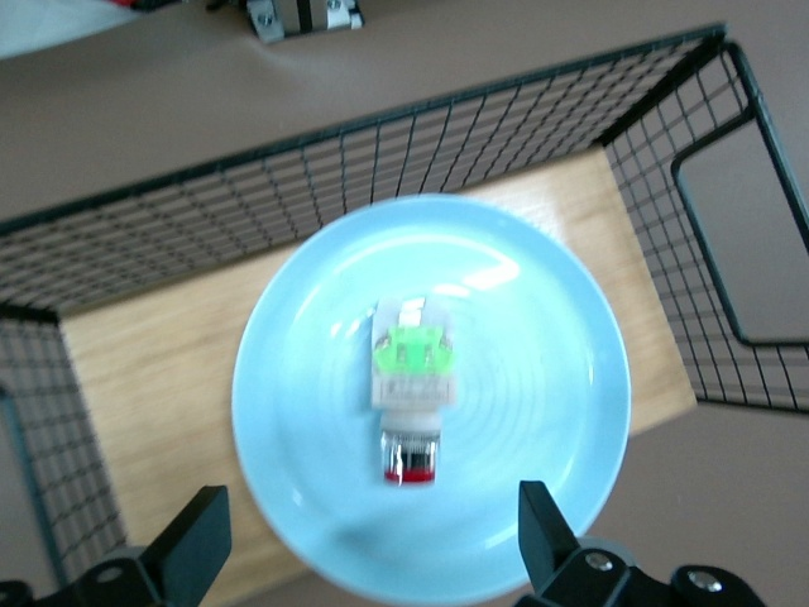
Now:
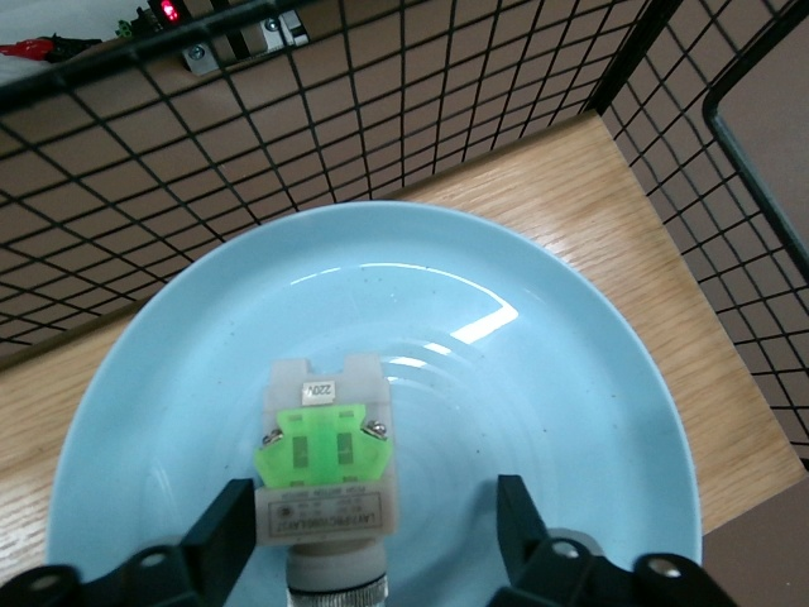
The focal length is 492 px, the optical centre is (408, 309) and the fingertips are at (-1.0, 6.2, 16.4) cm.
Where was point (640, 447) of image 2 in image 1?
[599, 377]
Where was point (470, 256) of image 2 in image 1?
[507, 240]
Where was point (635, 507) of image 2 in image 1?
[591, 414]
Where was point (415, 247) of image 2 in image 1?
[469, 231]
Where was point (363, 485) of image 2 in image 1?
[439, 375]
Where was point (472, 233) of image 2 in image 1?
[511, 225]
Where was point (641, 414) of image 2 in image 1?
[604, 357]
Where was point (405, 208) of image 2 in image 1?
[469, 203]
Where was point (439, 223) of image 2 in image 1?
[490, 216]
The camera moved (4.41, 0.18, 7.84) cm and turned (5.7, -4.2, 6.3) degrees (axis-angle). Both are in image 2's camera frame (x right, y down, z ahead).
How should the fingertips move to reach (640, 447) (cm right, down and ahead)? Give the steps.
Same point in image 1: (599, 377)
Lens distortion: small
Without the rotation = (599, 377) rotated by (-5.7, 4.2, -6.3) degrees = (655, 406)
Parallax in y = 406 - 447 = -41 px
Pixels from centre = 406 - 309 = 97 px
Depth = (focal length * move down - pixels from centre * move ahead) / parallax = (492 * 0.18 - 97 * 7.84) / (-41) = (88.56 - 760.48) / (-41) = -671.92 / (-41) = 16.4 cm
Right of the camera = (x - centre x) * depth / focal length = (640 - 408) * 16.4 / 492 = 7.7 cm
Down from the camera = (y - centre y) * depth / focal length = (447 - 309) * 16.4 / 492 = 4.6 cm
From the fingertips = (right, down, depth) - fingertips = (7.7, 4.6, 16.4) - (-1.0, 6.2, 16.4) = (8.7, -1.6, 0.0) cm
Is that point where the fingertips would close? no
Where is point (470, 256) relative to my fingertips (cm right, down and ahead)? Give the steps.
Same point in image 1: (507, 240)
Lens distortion: small
Without the rotation = (507, 240) rotated by (-5.7, 4.2, -6.3) degrees = (538, 276)
Parallax in x = 538 - 470 = 68 px
Pixels from centre = 538 - 408 = 130 px
Depth = (focal length * move right - pixels from centre * move ahead) / parallax = (492 * 4.41 - 130 * 7.84) / 68 = (2169.72 - 1019.2) / 68 = 1150.52 / 68 = 16.9 cm
Right of the camera = (x - centre x) * depth / focal length = (470 - 408) * 16.9 / 492 = 2.1 cm
Down from the camera = (y - centre y) * depth / focal length = (256 - 309) * 16.9 / 492 = -1.8 cm
From the fingertips = (right, down, depth) - fingertips = (2.1, -1.8, 16.9) - (-1.0, 6.2, 16.4) = (3.1, -8.0, 0.5) cm
Is that point where the fingertips would close? no
